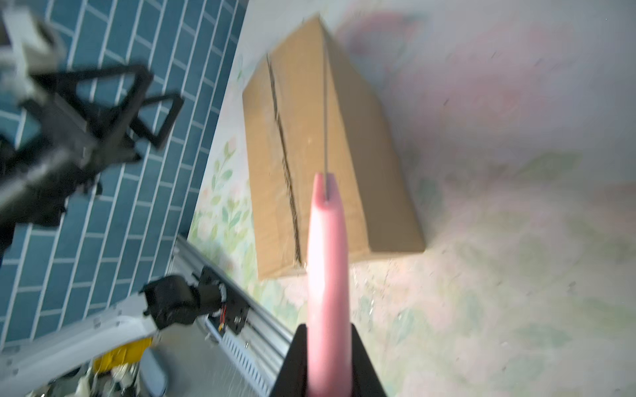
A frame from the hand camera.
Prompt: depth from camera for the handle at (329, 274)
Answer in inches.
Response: roughly 2.3 in

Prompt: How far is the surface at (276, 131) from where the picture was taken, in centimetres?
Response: roughly 23.6 cm

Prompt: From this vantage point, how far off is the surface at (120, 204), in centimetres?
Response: roughly 59.3 cm

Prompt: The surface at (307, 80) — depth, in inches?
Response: roughly 8.6 in

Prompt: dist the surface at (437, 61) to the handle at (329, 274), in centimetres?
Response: roughly 37.8 cm

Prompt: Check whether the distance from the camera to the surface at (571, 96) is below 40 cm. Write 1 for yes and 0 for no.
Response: 1

